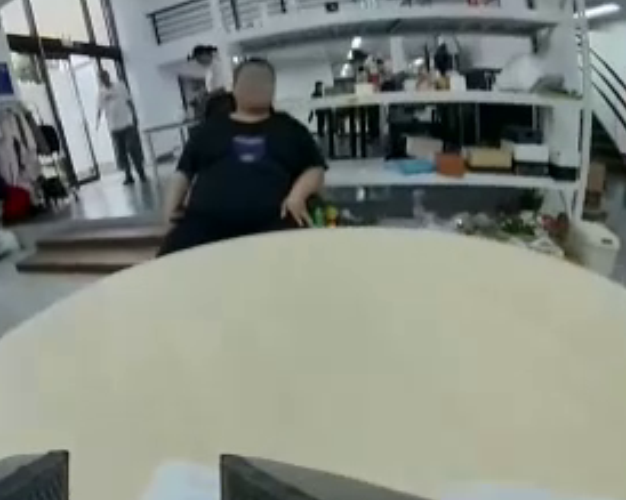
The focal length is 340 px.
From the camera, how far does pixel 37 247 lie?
2.653 metres

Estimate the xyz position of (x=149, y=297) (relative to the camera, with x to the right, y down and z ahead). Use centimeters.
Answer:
(-24.5, 7.3, 48.8)

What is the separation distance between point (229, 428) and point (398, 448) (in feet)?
0.462

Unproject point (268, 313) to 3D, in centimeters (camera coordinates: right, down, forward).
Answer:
(-5.5, 8.3, 45.4)

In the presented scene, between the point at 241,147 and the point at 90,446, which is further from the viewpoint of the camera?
the point at 241,147

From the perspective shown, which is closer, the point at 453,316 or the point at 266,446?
the point at 266,446

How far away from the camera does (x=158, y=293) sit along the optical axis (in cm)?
50.2

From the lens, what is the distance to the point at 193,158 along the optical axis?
58.62 inches

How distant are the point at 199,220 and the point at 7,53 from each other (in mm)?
4435

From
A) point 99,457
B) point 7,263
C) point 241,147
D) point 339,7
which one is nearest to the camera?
point 99,457

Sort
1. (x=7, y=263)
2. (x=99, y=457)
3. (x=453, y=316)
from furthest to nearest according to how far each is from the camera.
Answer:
(x=7, y=263) → (x=453, y=316) → (x=99, y=457)

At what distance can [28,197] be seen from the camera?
122.77 inches

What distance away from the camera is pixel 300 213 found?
1.460m

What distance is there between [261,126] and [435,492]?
59.28 inches

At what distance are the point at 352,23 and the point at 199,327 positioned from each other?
191.4 centimetres

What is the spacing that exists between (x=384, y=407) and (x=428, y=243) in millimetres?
430

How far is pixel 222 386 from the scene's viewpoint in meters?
0.323

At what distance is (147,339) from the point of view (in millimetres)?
387

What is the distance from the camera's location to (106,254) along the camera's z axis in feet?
7.946

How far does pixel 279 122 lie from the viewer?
1.557 m

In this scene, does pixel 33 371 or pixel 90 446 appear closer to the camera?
pixel 90 446

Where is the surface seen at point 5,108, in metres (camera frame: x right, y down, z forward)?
(-3.346, -1.885, 2.844)

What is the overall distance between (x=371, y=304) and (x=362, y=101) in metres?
1.696
